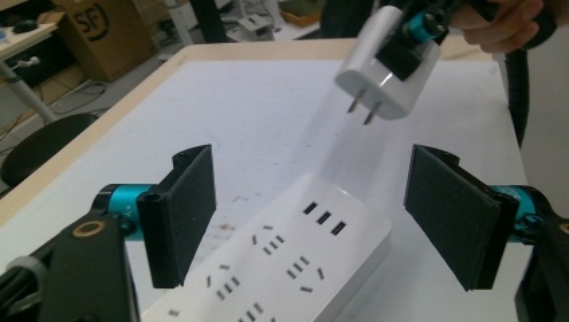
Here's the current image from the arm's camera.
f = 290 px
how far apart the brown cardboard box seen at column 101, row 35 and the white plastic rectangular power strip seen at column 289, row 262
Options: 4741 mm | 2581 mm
2581 mm
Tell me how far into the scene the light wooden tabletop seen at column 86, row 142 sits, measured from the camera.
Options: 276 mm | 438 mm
438 mm
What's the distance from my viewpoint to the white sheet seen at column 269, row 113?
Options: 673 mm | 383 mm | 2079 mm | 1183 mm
383 mm
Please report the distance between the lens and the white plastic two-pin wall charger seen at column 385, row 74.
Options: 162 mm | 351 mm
162 mm
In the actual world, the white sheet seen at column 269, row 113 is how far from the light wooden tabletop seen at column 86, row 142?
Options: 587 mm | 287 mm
287 mm
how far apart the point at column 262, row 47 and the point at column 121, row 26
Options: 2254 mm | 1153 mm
2254 mm
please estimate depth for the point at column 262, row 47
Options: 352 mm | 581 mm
581 mm
